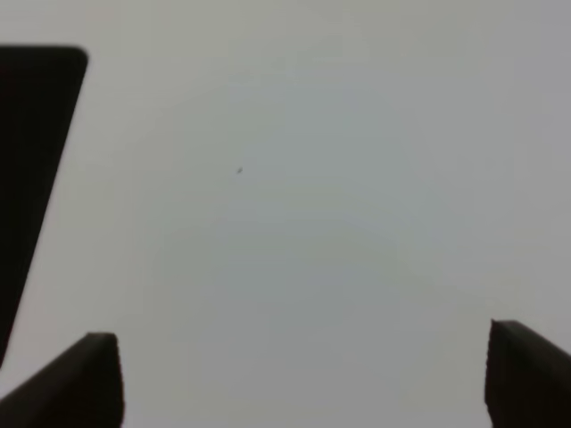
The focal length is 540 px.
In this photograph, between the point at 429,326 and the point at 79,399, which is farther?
the point at 429,326

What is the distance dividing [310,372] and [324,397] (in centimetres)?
1.7

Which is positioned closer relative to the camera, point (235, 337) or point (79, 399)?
point (79, 399)

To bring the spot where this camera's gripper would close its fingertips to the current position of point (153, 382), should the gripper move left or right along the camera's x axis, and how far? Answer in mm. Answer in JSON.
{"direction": "left", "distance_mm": 84}

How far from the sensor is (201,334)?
1.120ft

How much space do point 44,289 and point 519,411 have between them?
12.34 inches

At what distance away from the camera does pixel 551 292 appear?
346 millimetres

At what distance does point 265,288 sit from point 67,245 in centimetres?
13.6

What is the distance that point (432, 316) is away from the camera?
1.120 ft

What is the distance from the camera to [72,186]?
1.238 feet

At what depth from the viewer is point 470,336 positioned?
33.6 centimetres

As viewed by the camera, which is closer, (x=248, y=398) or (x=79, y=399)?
(x=79, y=399)

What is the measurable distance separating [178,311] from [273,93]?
17.5cm

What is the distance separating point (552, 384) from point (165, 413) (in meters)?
0.27

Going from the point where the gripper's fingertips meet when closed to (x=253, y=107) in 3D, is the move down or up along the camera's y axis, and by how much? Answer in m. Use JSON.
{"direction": "up", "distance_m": 0.113}

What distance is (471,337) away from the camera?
335 mm

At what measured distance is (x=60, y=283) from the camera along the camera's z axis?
35.2cm

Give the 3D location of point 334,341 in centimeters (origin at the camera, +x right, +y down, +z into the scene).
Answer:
(3.2, 7.8, 33.9)

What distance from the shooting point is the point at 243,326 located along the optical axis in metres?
0.34

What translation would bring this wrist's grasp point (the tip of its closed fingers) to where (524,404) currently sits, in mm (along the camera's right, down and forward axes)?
(45, 8, -8)

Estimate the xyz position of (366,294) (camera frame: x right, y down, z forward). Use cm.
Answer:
(5.3, 5.0, 34.7)

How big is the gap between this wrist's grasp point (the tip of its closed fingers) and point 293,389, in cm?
22.2

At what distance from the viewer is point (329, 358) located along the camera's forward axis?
1.100 feet

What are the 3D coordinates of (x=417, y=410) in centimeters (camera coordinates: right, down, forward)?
(8.0, 11.5, 32.2)

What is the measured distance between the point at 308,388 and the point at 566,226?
0.663 ft
